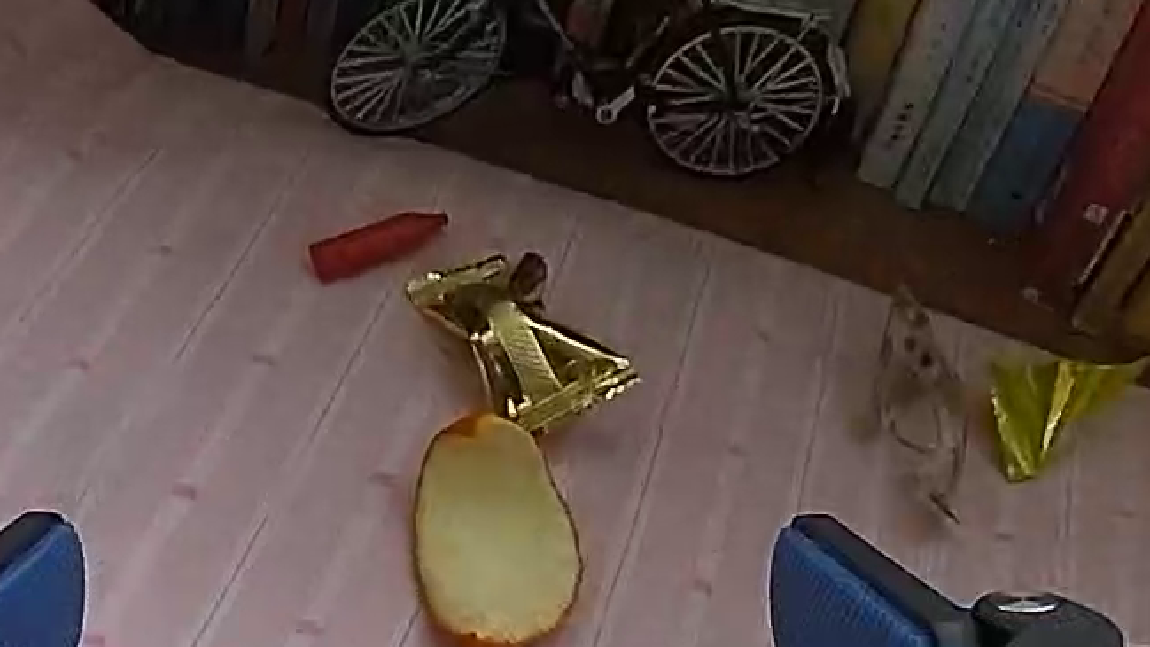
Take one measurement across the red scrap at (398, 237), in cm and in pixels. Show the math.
True size: about 4.7 cm
Edges: (308, 268), (448, 221)
Apparent size = sqrt((448 - 308)^2 + (268 - 221)^2) = 148 px
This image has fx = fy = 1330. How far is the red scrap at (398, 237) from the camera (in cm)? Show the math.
Distance from the camera = focal length * true size / apparent size = 1330 * 4.7 / 148 = 42.2 cm
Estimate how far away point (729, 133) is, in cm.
45.6
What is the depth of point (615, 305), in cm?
40.9
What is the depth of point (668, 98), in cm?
44.6
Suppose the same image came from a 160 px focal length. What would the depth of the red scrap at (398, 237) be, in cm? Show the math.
Distance from the camera = focal length * true size / apparent size = 160 * 4.7 / 148 = 5.1 cm
